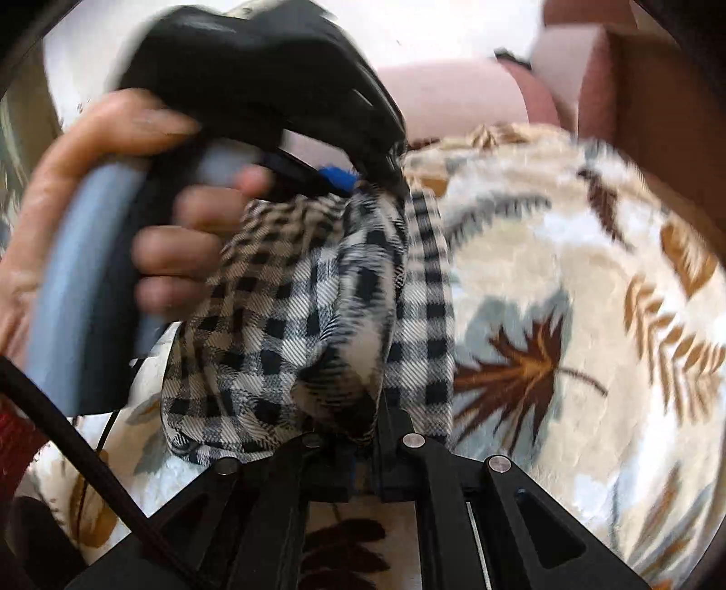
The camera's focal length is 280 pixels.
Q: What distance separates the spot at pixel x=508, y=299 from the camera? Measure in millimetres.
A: 199mm
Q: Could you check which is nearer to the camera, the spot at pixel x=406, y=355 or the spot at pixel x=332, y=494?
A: the spot at pixel x=332, y=494
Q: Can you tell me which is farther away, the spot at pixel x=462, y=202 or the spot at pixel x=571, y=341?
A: the spot at pixel x=462, y=202
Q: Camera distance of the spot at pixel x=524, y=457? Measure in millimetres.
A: 121mm
